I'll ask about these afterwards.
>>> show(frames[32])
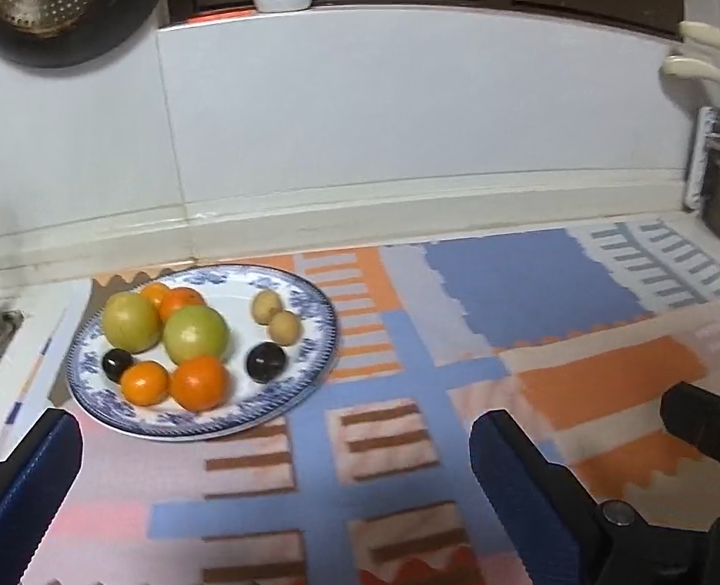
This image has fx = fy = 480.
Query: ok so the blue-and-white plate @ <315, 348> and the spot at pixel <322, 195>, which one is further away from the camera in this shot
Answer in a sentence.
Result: Looking at the blue-and-white plate @ <315, 348> and the spot at pixel <322, 195>, the one further back is the spot at pixel <322, 195>.
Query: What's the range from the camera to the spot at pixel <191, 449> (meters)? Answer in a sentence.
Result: The camera sees the spot at pixel <191, 449> at a depth of 0.272 m.
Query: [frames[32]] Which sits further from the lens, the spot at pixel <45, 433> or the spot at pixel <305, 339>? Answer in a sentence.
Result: Between the spot at pixel <305, 339> and the spot at pixel <45, 433>, the more distant from the lens is the spot at pixel <305, 339>.
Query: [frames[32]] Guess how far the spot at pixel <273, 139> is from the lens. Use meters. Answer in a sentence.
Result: The distance from the camera to the spot at pixel <273, 139> is 0.450 m.
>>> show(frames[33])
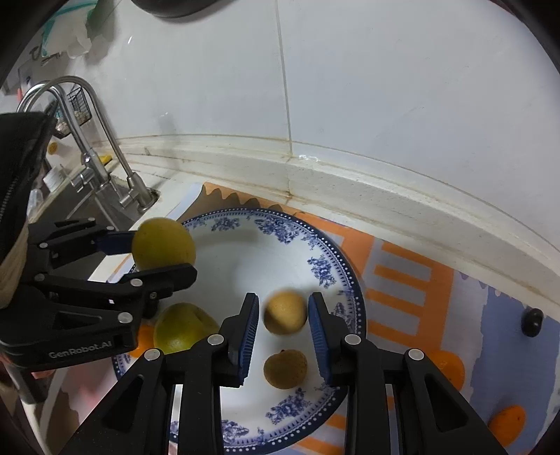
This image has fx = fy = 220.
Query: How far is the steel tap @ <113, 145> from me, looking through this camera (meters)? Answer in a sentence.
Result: The steel tap @ <113, 145> lies at roughly 0.202 m from the camera.
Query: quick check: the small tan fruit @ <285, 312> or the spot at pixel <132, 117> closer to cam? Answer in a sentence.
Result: Measured from the camera, the closer of the small tan fruit @ <285, 312> and the spot at pixel <132, 117> is the small tan fruit @ <285, 312>.
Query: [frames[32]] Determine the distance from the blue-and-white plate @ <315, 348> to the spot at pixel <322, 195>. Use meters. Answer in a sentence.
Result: The distance of the blue-and-white plate @ <315, 348> from the spot at pixel <322, 195> is about 0.207 m.
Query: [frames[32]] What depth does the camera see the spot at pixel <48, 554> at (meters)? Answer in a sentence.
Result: The distance between the lens and the spot at pixel <48, 554> is 0.193 m.
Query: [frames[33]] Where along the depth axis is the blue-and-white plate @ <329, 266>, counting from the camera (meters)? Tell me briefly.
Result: The depth of the blue-and-white plate @ <329, 266> is 0.166 m.
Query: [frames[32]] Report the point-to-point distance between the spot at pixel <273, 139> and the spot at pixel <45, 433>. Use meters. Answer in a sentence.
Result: The Euclidean distance from the spot at pixel <273, 139> to the spot at pixel <45, 433> measures 0.413 m.
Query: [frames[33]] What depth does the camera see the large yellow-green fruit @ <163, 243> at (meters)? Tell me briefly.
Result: The large yellow-green fruit @ <163, 243> sits 0.135 m from the camera.
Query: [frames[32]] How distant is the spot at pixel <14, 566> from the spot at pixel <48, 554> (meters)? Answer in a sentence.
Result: The distance from the spot at pixel <48, 554> to the spot at pixel <14, 566> is 0.199 m.
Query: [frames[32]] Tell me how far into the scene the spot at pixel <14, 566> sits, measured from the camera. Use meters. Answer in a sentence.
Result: The camera sees the spot at pixel <14, 566> at a depth of 0.058 m.
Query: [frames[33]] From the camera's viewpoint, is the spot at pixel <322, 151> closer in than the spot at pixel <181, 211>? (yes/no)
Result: Yes
